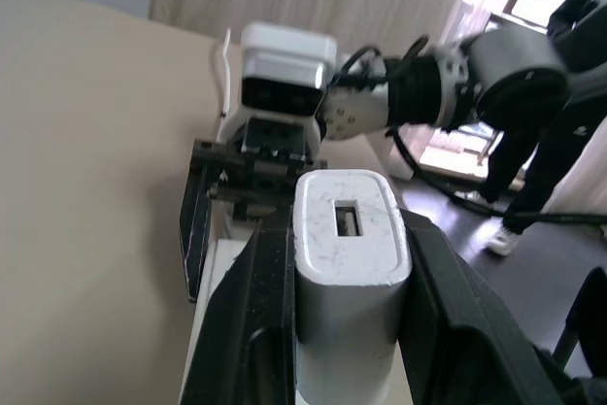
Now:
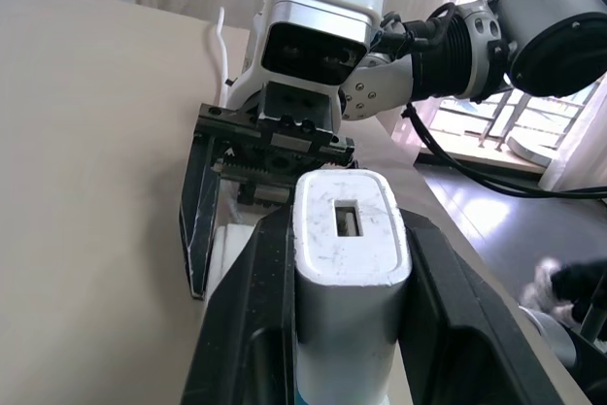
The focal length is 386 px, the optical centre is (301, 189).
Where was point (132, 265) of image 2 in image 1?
[132, 268]
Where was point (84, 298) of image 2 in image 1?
[92, 294]
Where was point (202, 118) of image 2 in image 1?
[196, 151]
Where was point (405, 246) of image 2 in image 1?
on the gripper
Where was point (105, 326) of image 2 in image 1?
[107, 317]
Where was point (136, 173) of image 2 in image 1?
[140, 187]
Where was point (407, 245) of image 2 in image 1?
on the gripper
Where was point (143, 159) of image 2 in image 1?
[146, 174]
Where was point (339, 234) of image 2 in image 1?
moved
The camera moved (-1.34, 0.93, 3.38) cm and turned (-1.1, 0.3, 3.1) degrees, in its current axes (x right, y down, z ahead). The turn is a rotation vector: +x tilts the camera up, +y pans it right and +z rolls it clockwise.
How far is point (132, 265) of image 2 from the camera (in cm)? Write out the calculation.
Match in image 1: (132, 268)
Lens distortion: small
Without the rotation = (132, 268) rotated by (1.1, -0.3, -3.1) degrees = (135, 270)
Shift in y = 270 − 265 = 5 px, too small to triangulate
Estimated depth ≈ 17.1 cm
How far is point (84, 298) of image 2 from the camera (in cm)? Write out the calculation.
Match in image 1: (92, 294)
Lens distortion: small
Without the rotation = (92, 294) rotated by (1.1, -0.3, -3.1) degrees = (96, 298)
Shift in x = 96 − 84 = 12 px
Pixels from centre = 96 − 301 = -205 px
Depth = (focal length × move right − pixels from centre × move ahead) / shift = (386 × (-1.34) − (-205) × 3.38) / 12 = (-517.24 − (-692.9)) / 12 = 175.66 / 12 = 14.6 cm
